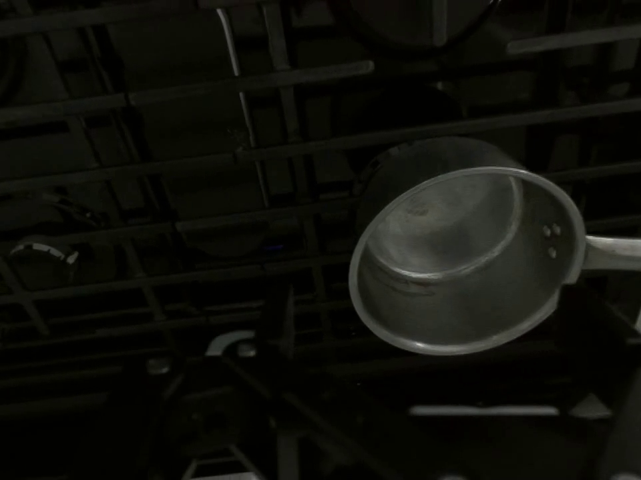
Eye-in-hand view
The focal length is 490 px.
**Say how far the spot at pixel [165, 389] is from the grate @ [611, 36]. Give it in cm. Digits only.**
35.3

**how far is the spot at pixel [453, 297] from the spot at pixel [21, 141] in real life
Give it in cm. Digits only.**
34.8

**The grate @ [611, 36]: less than 75 cm from camera? Answer yes or no.**
yes

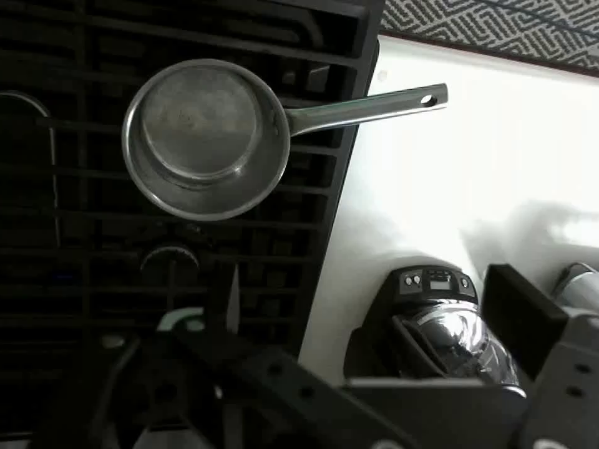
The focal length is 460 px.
**Say how far the spot at pixel [138, 228] is from the counter @ [433, 181]. Give it in cm. Digits only.**
40.5

**how far is the spot at pixel [394, 58] from the spot at pixel [574, 101] in real life
Give it in cm. Digits only.**
27.6

**The spot at pixel [162, 338]: less than 20 cm from camera? Answer yes or no.**
yes

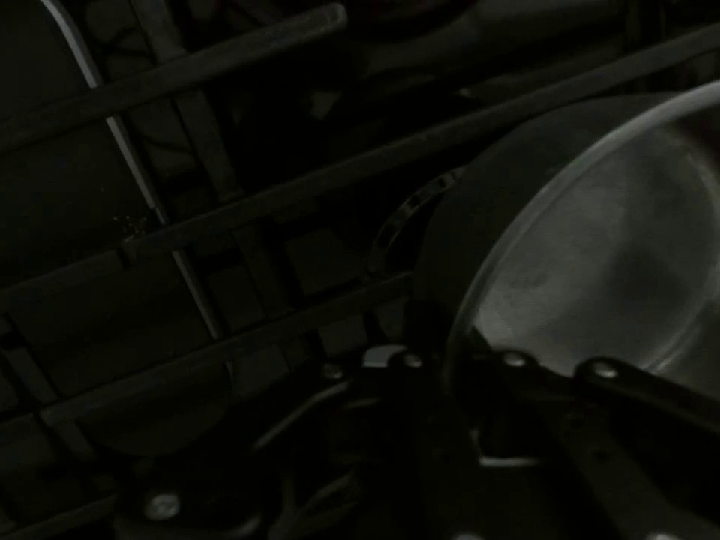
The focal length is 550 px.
**Say how far the spot at pixel [556, 243] is from the spot at pixel [220, 211]. Give it in cm. Digits only.**
12.8

**how far is the spot at pixel [315, 394] from the pot @ [600, 247] in real life
Give it in cm. Digits only.**
15.3

**The pot @ [600, 247]: less than 30 cm from camera? Answer yes or no.**
yes

